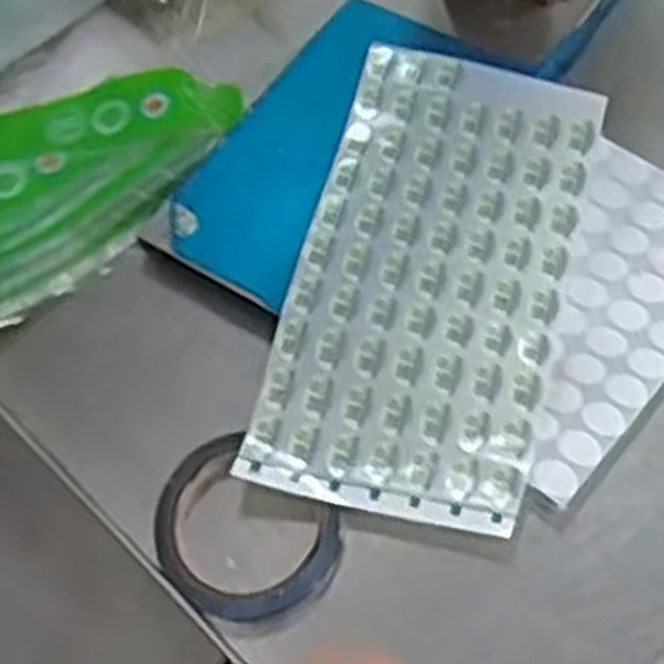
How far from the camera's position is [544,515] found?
554 millimetres

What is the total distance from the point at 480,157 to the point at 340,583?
0.244 metres

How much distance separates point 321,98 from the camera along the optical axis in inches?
26.43

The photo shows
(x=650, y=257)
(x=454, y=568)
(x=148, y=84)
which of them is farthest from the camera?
(x=148, y=84)

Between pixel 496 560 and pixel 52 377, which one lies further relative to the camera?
pixel 52 377

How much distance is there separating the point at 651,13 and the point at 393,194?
217 mm

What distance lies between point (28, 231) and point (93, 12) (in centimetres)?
15.3

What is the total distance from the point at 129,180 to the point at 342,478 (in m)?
0.215

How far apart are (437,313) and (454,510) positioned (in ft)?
0.346

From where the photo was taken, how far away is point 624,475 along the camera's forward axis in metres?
0.557

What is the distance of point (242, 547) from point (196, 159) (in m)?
0.223

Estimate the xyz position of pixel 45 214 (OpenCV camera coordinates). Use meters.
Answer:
(-0.157, -0.065, 0.651)

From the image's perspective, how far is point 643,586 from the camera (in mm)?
532

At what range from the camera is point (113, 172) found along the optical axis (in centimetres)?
65.8

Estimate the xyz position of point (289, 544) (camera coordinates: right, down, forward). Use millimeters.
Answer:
(-20, 103, 567)

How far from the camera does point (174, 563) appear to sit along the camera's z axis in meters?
0.561

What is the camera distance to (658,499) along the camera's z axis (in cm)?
55.0

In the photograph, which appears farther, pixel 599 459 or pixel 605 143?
pixel 605 143

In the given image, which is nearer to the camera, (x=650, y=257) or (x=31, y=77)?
(x=650, y=257)

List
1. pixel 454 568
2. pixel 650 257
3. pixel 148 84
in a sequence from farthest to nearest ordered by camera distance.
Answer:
pixel 148 84 > pixel 650 257 > pixel 454 568

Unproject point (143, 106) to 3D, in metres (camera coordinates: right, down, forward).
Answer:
(-0.108, -0.130, 0.672)

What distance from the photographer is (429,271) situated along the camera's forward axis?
612 millimetres

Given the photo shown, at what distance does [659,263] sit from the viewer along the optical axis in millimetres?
610
